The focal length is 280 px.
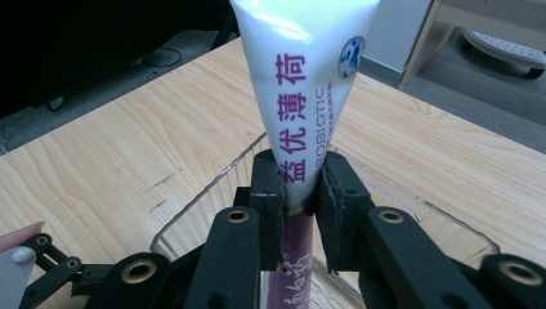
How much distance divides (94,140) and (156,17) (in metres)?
1.311

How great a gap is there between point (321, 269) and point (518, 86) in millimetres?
1681

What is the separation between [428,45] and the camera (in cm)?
129.8

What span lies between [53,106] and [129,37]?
45.7 centimetres

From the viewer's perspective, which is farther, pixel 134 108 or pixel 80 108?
pixel 80 108

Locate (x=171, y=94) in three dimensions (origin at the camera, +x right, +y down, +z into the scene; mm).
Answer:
(-127, -76, 354)

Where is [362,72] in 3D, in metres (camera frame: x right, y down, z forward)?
(0.468, -0.425, 1.453)

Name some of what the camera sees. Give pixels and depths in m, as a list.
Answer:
- tube (303, 83): 0.073 m

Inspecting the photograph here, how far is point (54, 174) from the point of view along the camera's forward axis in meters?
0.271

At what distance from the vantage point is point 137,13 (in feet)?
4.220

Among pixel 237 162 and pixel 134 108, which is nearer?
pixel 237 162

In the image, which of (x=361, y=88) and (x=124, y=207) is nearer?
(x=124, y=207)

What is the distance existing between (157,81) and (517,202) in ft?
1.370

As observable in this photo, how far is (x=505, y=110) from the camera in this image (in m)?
1.244

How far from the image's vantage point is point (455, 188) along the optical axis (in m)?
0.262

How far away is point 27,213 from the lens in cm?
24.4

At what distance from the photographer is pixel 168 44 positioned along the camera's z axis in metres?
1.628

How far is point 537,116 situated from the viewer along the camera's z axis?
121.6 cm
